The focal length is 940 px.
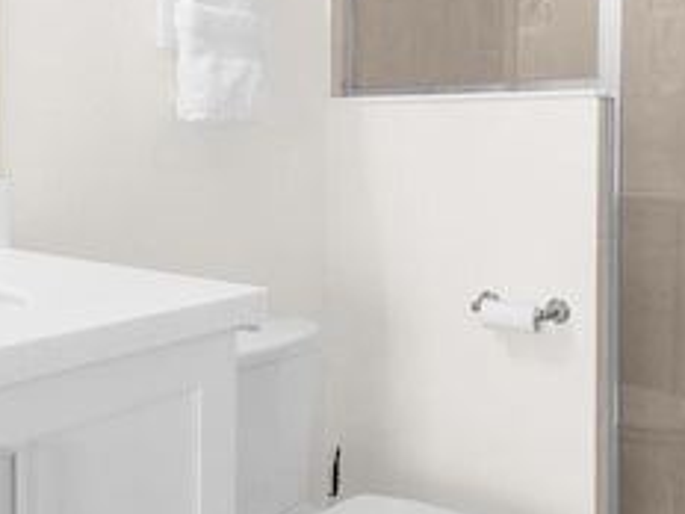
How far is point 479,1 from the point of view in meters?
1.95

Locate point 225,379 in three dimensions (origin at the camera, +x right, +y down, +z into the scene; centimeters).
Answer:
(-14, 14, 112)

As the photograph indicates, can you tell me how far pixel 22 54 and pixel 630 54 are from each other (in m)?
1.10

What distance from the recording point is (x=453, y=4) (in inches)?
78.4

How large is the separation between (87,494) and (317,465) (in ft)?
4.25

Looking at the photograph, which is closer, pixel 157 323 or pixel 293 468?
pixel 157 323

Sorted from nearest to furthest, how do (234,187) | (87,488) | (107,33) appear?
(87,488), (107,33), (234,187)

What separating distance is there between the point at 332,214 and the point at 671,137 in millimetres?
766

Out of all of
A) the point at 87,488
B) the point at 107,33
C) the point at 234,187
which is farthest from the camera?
the point at 234,187

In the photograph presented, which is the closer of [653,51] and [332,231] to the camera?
[653,51]

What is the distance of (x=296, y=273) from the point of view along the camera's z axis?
2.10 m

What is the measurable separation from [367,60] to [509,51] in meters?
0.35

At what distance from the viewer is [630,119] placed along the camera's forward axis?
5.84ft

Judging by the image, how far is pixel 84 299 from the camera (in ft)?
3.49

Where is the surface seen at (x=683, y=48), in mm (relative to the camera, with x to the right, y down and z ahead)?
(625, -387, 1734)

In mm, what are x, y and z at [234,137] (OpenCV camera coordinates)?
(-220, -246, 1888)

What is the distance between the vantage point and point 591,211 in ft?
5.89

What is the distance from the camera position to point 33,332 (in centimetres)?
90

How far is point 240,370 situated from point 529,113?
0.76 meters

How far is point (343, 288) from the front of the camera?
2.18m

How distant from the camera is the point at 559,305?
6.07 feet

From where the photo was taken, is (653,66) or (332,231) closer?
(653,66)

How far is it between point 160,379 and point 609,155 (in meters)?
1.10
